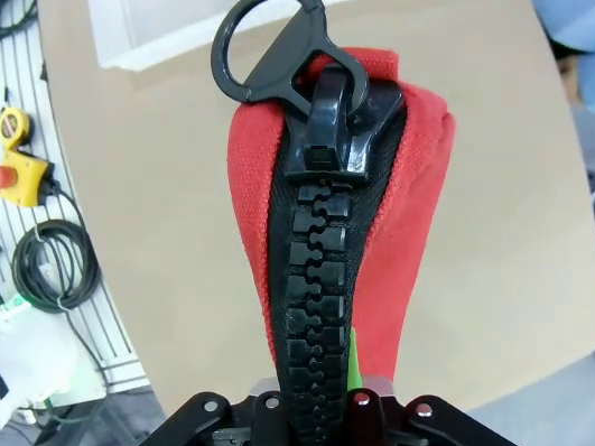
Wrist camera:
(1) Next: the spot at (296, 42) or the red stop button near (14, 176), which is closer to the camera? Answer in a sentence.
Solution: The spot at (296, 42) and the red stop button near (14, 176) differ in depth, and the closer of them is the spot at (296, 42).
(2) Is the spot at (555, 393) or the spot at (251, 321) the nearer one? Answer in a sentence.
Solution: From the camera's viewpoint, the closer of the spot at (555, 393) and the spot at (251, 321) is the spot at (251, 321).
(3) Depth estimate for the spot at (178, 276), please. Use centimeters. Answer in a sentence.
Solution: The estimated depth of the spot at (178, 276) from the camera is 44.4 centimeters.
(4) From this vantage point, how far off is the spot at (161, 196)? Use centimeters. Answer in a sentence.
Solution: From where the picture was taken, the spot at (161, 196) is about 43.4 centimeters away.
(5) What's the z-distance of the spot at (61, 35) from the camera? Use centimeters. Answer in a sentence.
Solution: The distance between the lens and the spot at (61, 35) is 41.5 centimeters.
